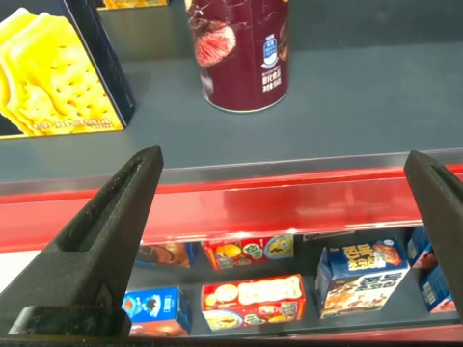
Which would the camera see as farther away: the blue box at [365, 266] or the maroon can?
the blue box
Which is closer: the red box at [249, 303], the chocolate box at [39, 82]?
the chocolate box
how long the red box at [249, 303] is? (in millimetres)
150 millimeters
